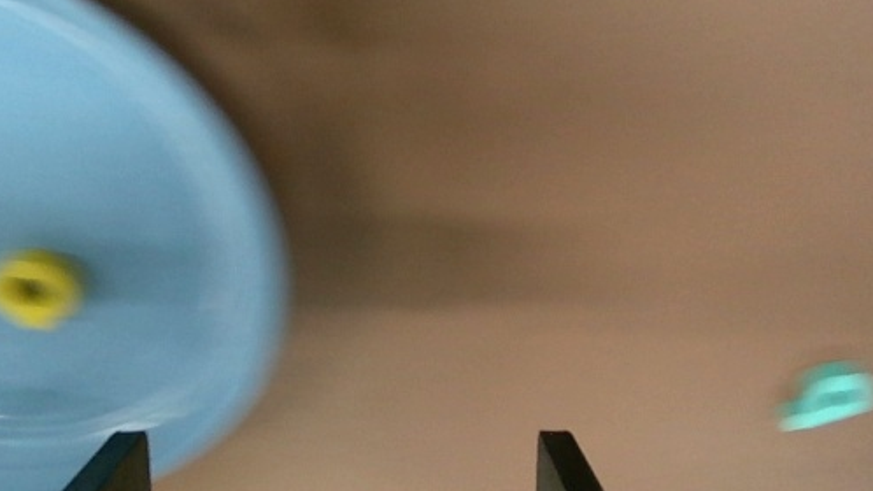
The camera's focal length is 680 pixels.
Compute the x-y correction (gripper frame, no approach) needed to point the gripper at the yellow letter at [32, 288]. Tell me briefly. 10.5 cm left and 2.5 cm up.
Is the yellow letter at [32, 288] beyond where the jaws end up after a 3.8 cm advance along their pointing direction? Return a boolean. True
